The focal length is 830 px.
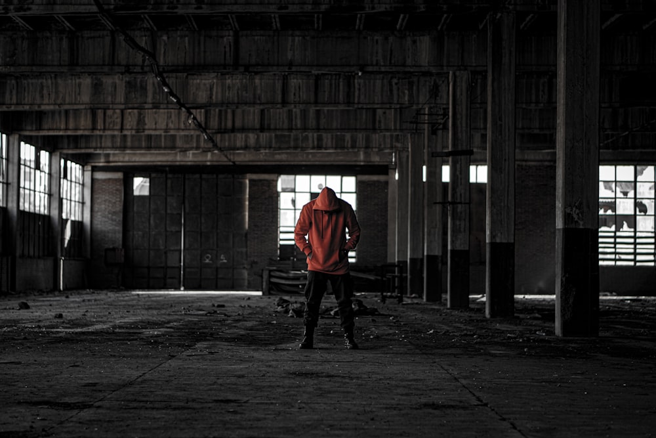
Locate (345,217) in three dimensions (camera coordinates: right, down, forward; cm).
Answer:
(21, -2, 998)

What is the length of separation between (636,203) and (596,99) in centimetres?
2740

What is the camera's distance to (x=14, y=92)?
24172 millimetres

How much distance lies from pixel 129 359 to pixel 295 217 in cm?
3134

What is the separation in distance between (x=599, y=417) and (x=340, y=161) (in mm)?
32968

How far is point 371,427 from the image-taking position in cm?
500

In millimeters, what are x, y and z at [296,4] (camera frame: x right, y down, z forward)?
(-611, -4195, 16359)

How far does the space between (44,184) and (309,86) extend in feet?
54.7

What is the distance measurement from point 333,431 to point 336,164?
33.6 metres

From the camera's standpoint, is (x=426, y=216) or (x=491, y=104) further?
(x=426, y=216)

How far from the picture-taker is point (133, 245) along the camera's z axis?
133ft

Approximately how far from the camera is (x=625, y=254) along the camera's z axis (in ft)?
124

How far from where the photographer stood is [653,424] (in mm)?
5211

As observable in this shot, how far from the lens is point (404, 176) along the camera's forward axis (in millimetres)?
33500

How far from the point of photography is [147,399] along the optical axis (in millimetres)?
5984

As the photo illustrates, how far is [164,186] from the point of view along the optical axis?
4047cm

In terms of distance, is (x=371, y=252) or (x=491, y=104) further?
(x=371, y=252)

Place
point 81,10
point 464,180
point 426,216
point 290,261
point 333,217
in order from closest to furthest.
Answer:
point 333,217, point 81,10, point 464,180, point 426,216, point 290,261

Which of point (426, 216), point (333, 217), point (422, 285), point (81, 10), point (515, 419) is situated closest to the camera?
point (515, 419)

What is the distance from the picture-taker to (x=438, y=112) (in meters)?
26.7

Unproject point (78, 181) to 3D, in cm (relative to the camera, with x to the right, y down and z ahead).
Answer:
(-1172, -176, 3916)

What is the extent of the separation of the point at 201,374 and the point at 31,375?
147 cm

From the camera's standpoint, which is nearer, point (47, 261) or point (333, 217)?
point (333, 217)
